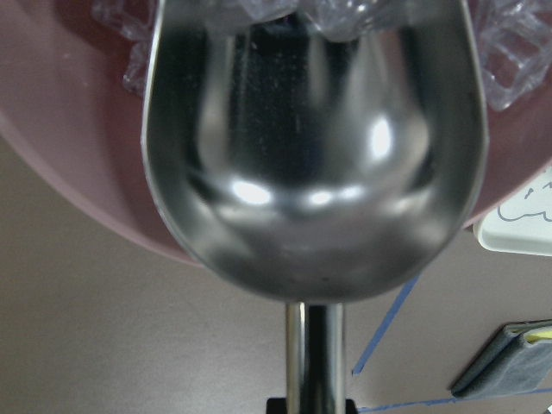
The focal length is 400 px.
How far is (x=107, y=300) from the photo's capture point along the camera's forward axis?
26.0 centimetres

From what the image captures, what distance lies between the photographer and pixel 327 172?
0.121 metres

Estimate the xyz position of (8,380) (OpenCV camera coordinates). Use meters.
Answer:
(-0.191, 0.124, 0.281)

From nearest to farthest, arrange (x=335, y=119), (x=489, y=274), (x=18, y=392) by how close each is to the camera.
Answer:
1. (x=335, y=119)
2. (x=18, y=392)
3. (x=489, y=274)

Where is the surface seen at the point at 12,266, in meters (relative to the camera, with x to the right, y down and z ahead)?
(-0.152, 0.035, 0.228)

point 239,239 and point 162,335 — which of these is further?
point 162,335

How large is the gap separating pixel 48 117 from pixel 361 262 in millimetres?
93

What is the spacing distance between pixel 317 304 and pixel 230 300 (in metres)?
0.194

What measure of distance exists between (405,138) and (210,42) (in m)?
0.067

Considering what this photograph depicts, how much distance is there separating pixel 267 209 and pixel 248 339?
0.232 metres

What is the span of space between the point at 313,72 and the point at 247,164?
0.038 metres

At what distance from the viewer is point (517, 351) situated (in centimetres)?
41.7

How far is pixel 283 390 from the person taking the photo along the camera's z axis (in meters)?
0.381

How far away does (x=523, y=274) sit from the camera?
368 mm

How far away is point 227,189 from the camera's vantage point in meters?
0.116

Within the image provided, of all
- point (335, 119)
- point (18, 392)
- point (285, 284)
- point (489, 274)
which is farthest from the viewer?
point (489, 274)

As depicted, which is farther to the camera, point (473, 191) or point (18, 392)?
point (18, 392)

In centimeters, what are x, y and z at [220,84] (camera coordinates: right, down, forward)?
(-1.8, -3.7, 12.3)

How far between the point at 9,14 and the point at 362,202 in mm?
106

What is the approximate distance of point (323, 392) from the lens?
106mm

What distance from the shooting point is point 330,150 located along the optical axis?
123 mm

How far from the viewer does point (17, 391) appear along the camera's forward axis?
0.290m

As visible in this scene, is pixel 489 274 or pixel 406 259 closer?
pixel 406 259
